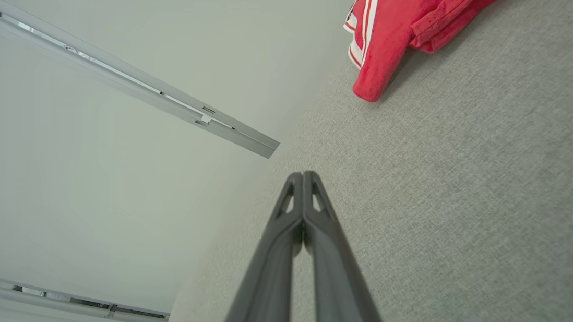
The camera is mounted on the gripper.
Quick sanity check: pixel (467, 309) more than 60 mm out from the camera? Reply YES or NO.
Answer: YES
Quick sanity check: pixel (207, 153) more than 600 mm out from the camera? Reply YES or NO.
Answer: YES
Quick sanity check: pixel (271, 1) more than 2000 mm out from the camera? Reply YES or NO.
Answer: NO
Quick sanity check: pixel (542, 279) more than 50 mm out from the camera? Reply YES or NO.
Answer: YES
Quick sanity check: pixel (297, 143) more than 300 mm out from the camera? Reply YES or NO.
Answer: YES
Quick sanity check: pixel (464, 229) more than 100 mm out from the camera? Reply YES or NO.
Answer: YES
